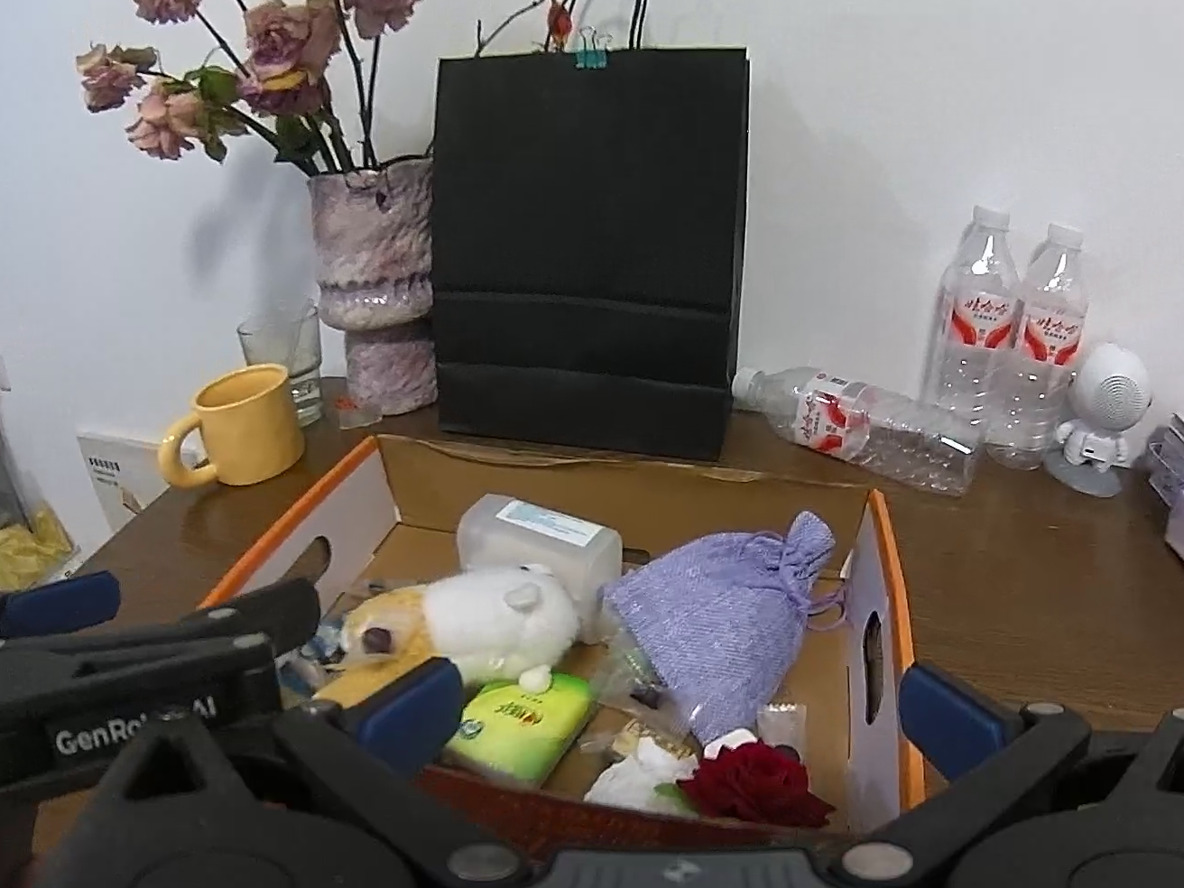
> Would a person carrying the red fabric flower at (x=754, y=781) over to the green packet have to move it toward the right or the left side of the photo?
left
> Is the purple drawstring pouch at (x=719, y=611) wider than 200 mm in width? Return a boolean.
false
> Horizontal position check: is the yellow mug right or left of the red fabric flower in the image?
left
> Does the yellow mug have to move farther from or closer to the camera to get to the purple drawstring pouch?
closer
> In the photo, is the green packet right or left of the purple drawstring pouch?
left
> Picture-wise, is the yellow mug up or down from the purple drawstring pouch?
up
